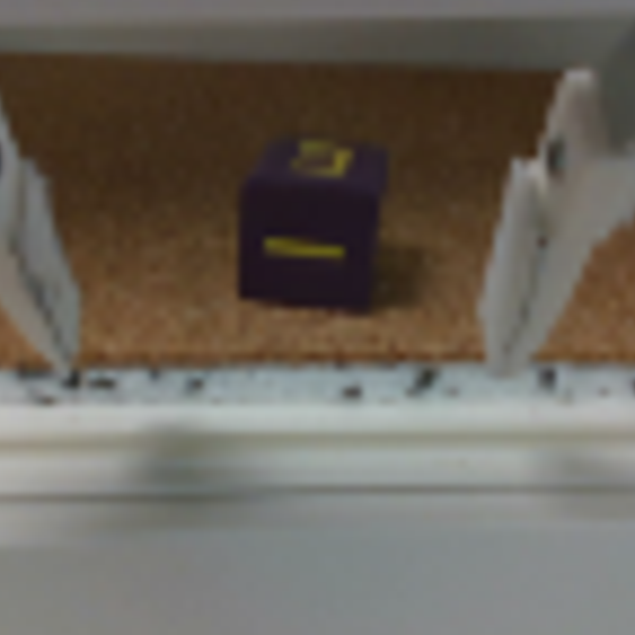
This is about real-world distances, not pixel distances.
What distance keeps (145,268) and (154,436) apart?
63mm

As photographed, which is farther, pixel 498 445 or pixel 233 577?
pixel 498 445

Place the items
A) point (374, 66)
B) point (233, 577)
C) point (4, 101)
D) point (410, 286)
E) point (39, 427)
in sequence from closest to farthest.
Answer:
point (233, 577) → point (39, 427) → point (410, 286) → point (4, 101) → point (374, 66)

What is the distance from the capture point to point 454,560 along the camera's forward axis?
0.18 m

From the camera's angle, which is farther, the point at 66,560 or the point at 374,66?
the point at 374,66

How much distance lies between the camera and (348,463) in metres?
0.21

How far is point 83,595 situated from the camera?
0.17 metres

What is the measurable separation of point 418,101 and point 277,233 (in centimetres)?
22.9

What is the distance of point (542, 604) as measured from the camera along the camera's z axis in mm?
176

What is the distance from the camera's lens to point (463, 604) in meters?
0.17

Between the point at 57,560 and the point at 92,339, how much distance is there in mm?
61

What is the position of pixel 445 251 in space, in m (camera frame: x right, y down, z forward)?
(0.039, -0.020, 0.281)

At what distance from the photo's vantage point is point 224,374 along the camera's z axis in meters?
0.22

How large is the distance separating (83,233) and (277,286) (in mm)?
73

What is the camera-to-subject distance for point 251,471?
0.20 m

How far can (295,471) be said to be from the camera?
7.98 inches

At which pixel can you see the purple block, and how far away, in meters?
(313, 224), 0.230 meters

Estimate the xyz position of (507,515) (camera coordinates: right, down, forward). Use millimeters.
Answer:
(40, 42, 195)
